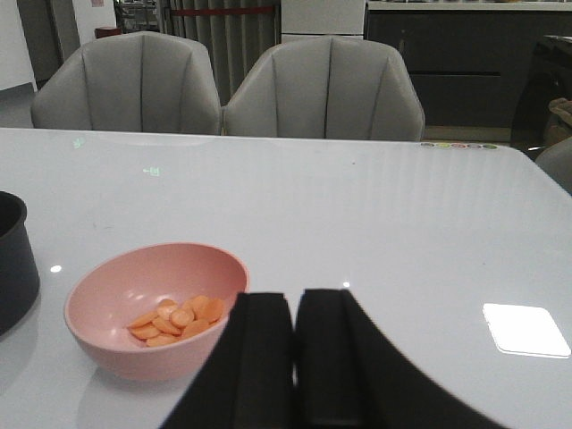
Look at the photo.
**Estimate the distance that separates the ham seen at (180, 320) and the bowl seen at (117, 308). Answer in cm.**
5.1 cm

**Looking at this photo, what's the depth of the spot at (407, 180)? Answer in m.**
0.688 m

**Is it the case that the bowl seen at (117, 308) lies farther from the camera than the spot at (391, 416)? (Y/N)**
Y

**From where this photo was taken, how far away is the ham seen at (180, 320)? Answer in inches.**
14.5 in

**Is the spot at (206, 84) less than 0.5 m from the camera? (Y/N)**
N

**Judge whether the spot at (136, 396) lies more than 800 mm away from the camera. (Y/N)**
N

